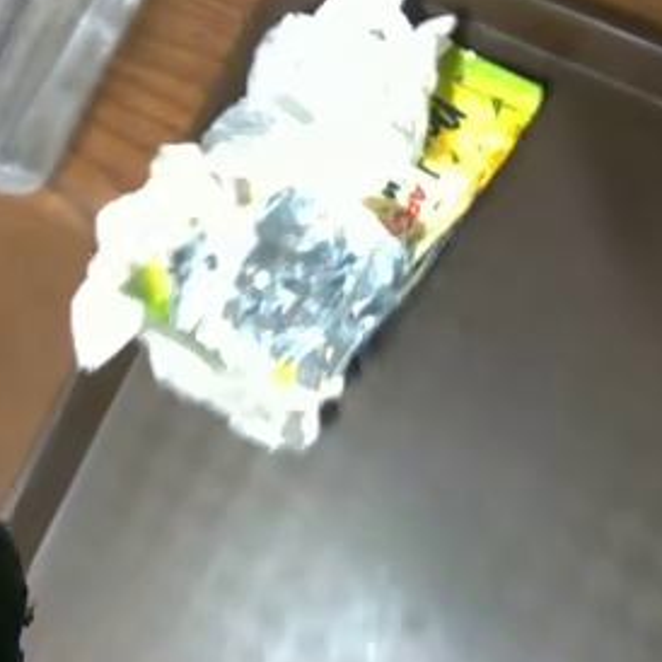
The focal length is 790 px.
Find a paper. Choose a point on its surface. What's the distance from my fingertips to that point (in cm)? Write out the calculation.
Where the fingertips would meet: at (392, 589), depth ≈ 9.5 cm
Paper: at (293, 259), depth ≈ 25.0 cm
Ahead = object depth - fingertip depth = 25.0 - 9.5 = 15.5 cm
Right of the fingertips ≈ -3.2 cm
Down from the fingertips ≈ -4.8 cm
Total distance = √(ahead² + right² + down²) = √(15.5² + (-3.2)² + (-4.8)²) = 16.5 cm
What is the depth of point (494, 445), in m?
0.262
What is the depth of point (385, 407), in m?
0.272
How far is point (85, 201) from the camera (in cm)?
30.8
